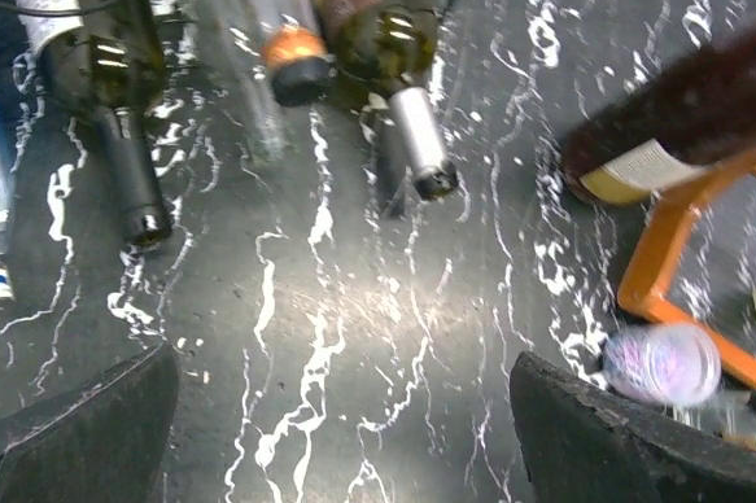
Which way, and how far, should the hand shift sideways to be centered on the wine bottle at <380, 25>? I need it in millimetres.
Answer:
Just about 22 mm to the right.
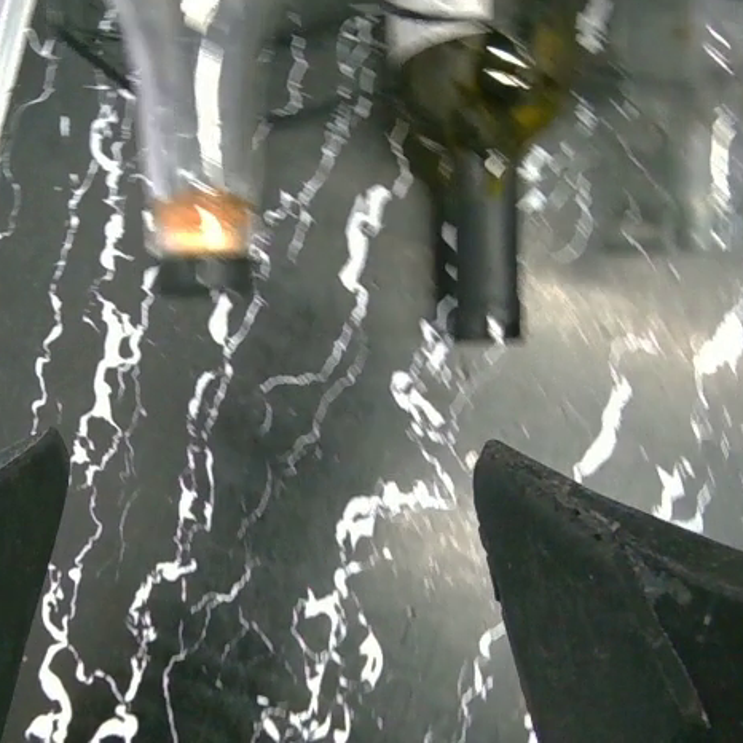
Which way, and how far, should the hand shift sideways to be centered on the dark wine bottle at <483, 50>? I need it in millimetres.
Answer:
Just about 80 mm to the right.
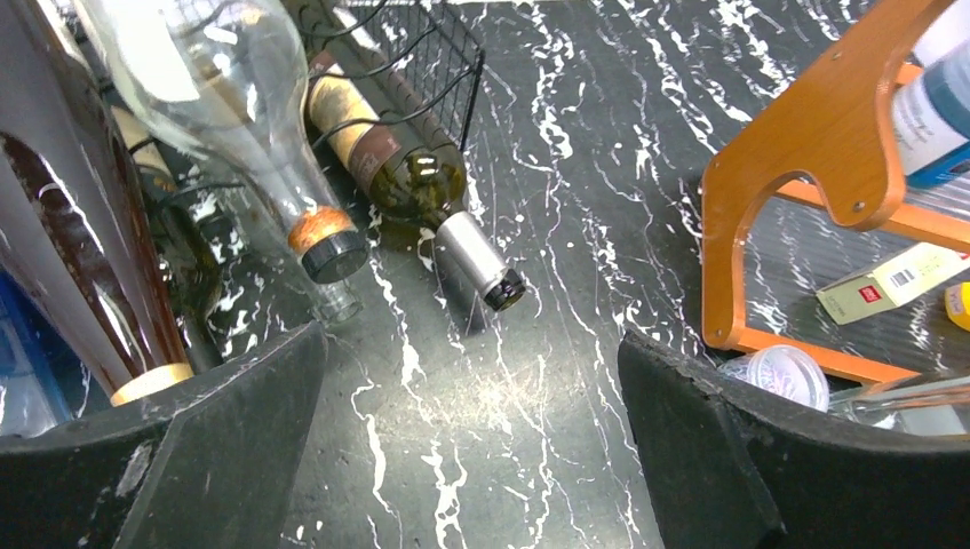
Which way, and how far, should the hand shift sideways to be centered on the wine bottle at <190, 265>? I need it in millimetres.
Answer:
Just about 171 mm to the left.
